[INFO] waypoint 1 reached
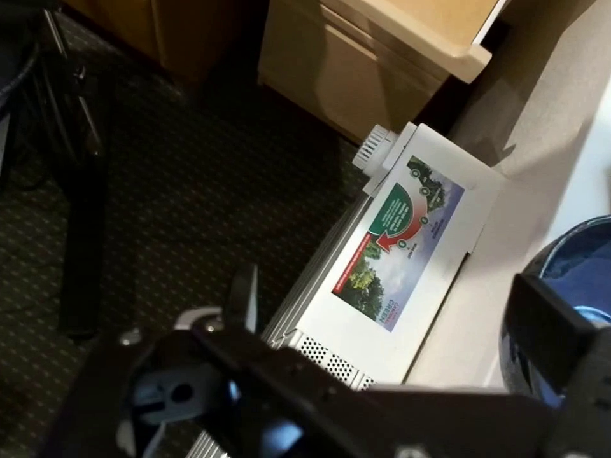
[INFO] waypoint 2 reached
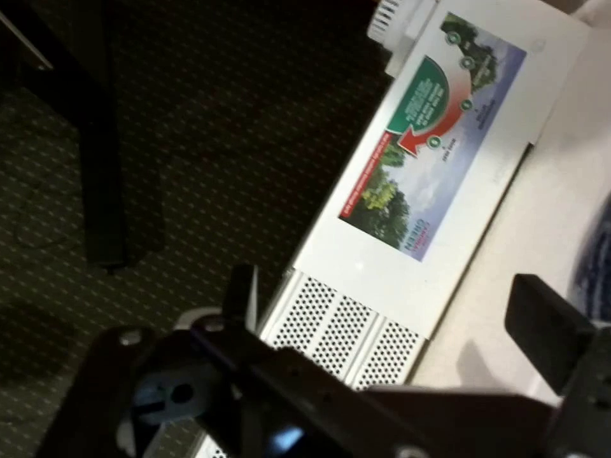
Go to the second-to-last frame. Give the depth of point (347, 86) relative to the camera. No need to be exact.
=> 104 cm
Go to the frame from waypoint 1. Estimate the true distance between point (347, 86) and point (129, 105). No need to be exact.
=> 56 cm
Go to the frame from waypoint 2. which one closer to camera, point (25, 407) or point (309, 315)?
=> point (309, 315)
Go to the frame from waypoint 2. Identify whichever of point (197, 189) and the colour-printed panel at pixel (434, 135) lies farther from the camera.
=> point (197, 189)
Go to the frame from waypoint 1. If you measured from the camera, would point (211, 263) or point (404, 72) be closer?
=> point (404, 72)
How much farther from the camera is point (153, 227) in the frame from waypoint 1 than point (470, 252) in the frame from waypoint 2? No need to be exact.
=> 71 cm
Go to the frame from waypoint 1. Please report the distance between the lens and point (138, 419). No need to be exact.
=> 10 cm
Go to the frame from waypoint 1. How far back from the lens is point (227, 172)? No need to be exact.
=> 118 cm
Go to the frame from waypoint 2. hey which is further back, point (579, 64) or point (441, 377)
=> point (579, 64)
